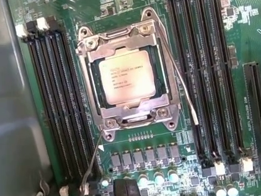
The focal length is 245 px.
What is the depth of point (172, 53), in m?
0.19
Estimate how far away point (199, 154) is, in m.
0.20
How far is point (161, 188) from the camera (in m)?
0.22
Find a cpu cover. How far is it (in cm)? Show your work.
Position in the image: (120, 34)
Endpoints: (87, 90), (176, 64)
Apparent size = √((176 − 87)² + (90 − 64)²) = 93 px
Real size ≈ 7.9 cm
Depth = focal length × real size / apparent size = 245 × 7.9 / 93 = 20.8 cm
